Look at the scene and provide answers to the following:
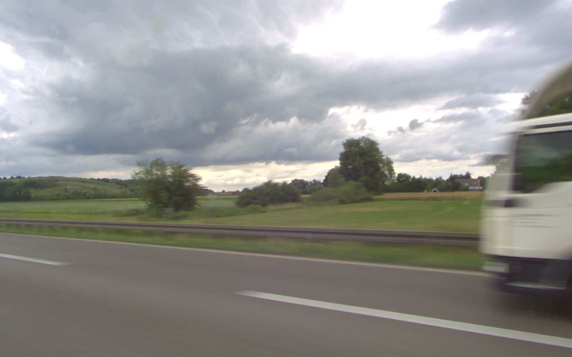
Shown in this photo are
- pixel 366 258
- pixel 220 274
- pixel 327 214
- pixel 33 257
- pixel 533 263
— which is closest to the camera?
pixel 533 263

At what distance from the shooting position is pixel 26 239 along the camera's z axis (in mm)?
16091

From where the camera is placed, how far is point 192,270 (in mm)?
8339

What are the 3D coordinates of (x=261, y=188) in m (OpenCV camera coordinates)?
(-4.51, 1.73, 68.40)

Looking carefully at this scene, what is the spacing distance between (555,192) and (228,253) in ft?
27.5

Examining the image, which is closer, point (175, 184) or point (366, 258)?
point (366, 258)

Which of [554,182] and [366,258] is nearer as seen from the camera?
[554,182]

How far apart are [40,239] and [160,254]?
8.90m

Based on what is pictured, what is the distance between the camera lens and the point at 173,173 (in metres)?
50.1

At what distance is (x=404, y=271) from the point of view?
308 inches

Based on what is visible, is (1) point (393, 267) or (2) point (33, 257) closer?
(1) point (393, 267)

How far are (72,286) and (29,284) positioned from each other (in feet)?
3.47

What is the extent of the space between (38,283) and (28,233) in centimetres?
1448

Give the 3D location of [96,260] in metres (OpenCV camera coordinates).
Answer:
(-5.13, 2.13, 10.04)

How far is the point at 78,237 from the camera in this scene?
16551 millimetres

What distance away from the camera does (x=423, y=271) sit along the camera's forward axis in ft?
25.3

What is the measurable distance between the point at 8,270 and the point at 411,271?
912cm

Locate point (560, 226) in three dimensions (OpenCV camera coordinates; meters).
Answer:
(3.36, 0.56, 4.38)

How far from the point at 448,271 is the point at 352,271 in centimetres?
202

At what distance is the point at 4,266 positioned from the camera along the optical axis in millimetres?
9155

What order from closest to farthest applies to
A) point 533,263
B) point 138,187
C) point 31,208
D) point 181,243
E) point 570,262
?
point 570,262 → point 533,263 → point 181,243 → point 138,187 → point 31,208

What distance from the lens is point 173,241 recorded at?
13.8 meters

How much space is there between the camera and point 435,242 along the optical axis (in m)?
8.54
